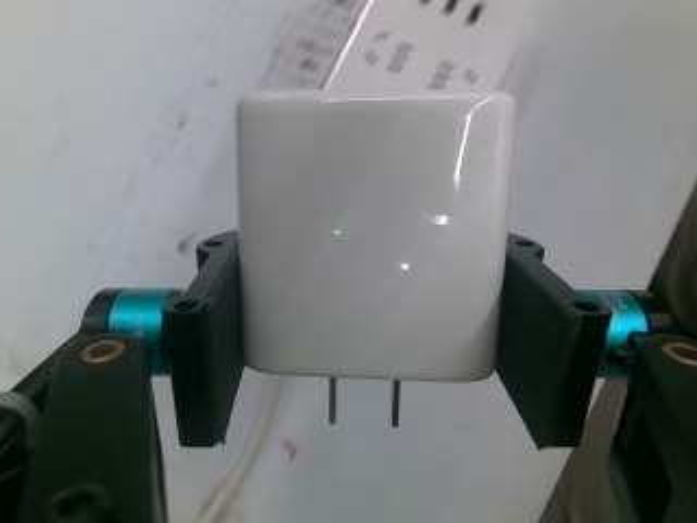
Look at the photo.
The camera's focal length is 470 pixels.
distance to pixel 157,29 minus distance to pixel 240,164 (cm) = 20
distance to the power strip near 417,51 minus distance to the charger near 373,234 (cm) = 17
distance to pixel 545,116 minus distance to pixel 179,345 (cm) = 21
distance to pixel 593,262 minus distance to pixel 408,140 (cm) = 20
pixel 380,391 z-depth (cm) = 28
true distance the power strip near 417,51 to the charger near 373,234 (cm) = 21
